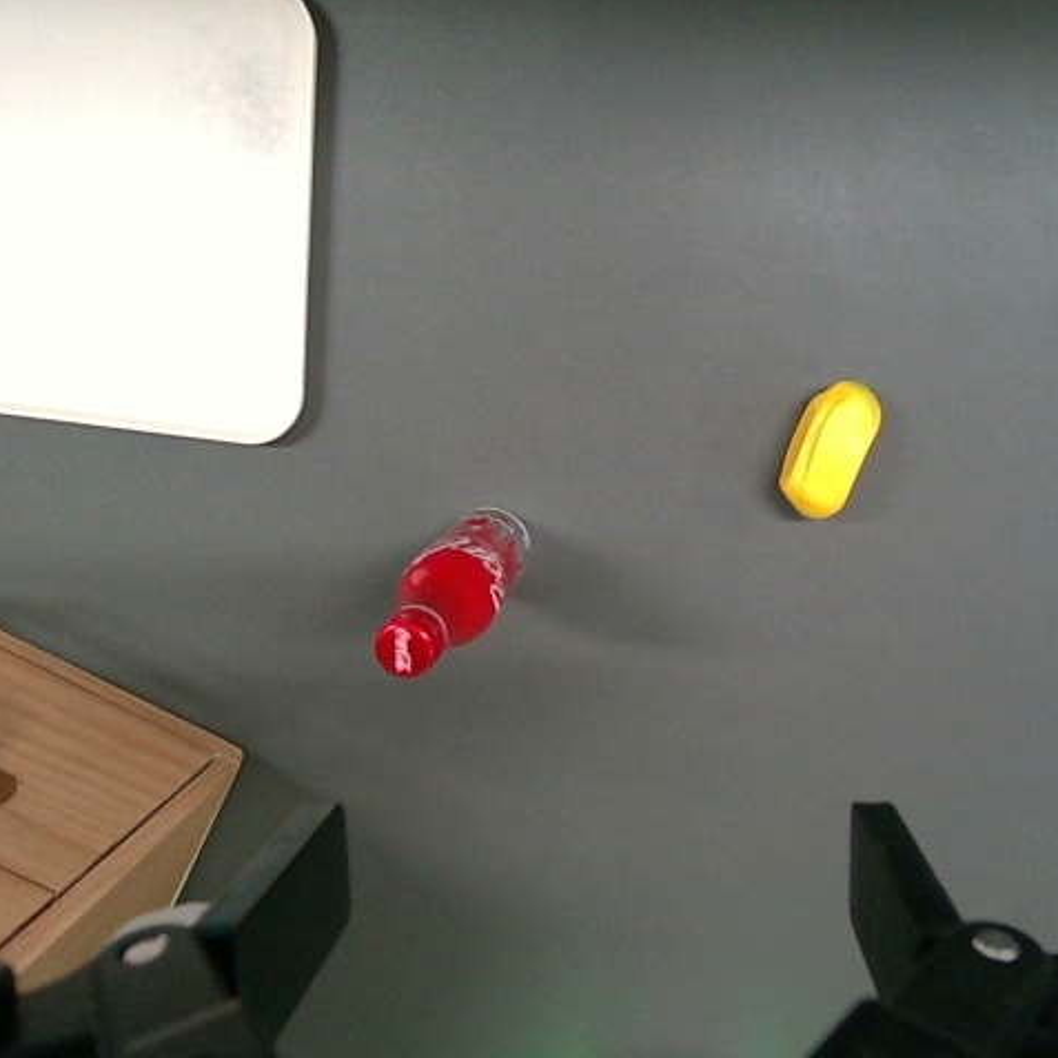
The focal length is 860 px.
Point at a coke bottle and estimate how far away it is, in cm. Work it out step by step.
Location: (458, 582)
Opposite edges: (415, 557), (486, 628)
Size in the image = sqrt((486 - 415)^2 + (628 - 557)^2) = 100 px
Real size ≈ 5.0 cm
Distance = focal length * real size / size in the image = 860 * 5.0 / 100 = 43.0 cm
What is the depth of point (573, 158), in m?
0.494
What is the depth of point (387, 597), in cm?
55.4
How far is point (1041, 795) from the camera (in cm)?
58.2
